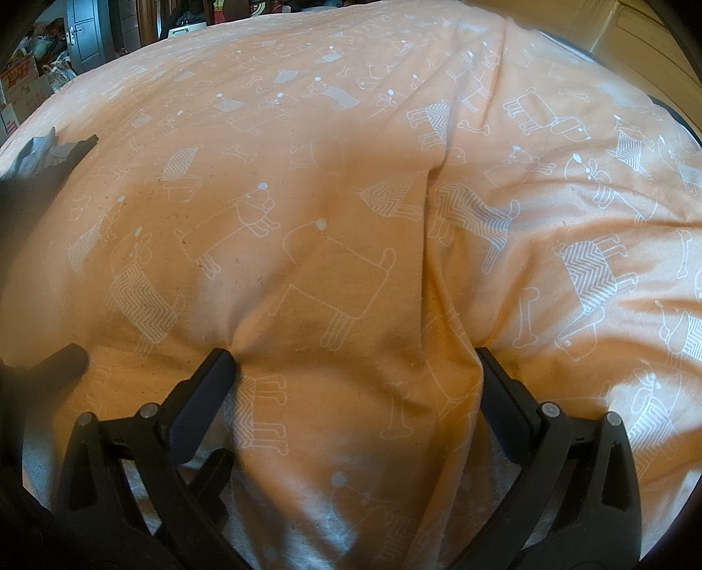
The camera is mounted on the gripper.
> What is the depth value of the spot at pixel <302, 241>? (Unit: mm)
That's 130 millimetres.
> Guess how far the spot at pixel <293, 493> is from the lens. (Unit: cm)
8.0 centimetres from the camera.
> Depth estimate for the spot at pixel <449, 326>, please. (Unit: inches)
Roughly 4.1 inches from the viewpoint.
